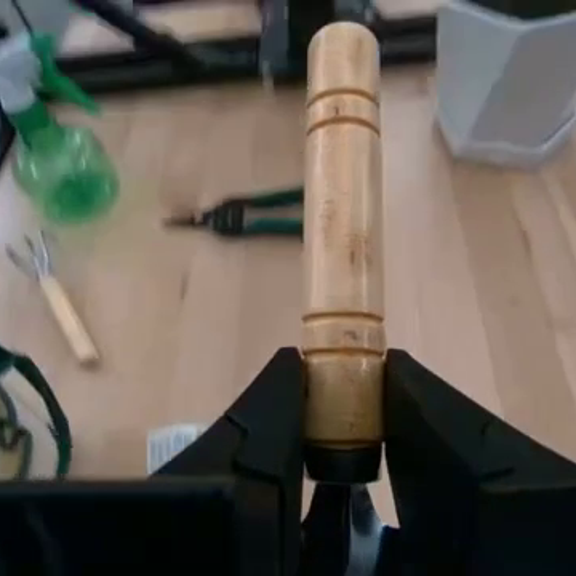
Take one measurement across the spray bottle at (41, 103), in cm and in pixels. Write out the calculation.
Physical span: about 16.9 cm
Edges: (15, 37), (87, 220)
Span in pixels = sqrt((87 - 15)^2 + (220 - 37)^2) = 197 px
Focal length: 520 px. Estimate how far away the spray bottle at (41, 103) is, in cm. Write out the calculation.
Distance = focal length * physical span / span in pixels = 520 * 16.9 / 197 = 44.6 cm
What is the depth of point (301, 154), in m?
0.519
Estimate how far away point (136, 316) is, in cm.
43.2
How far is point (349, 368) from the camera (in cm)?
9.8
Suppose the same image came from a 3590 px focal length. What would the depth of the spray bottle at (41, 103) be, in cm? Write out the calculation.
Distance = focal length * physical span / span in pixels = 3590 * 16.9 / 197 = 308.0 cm
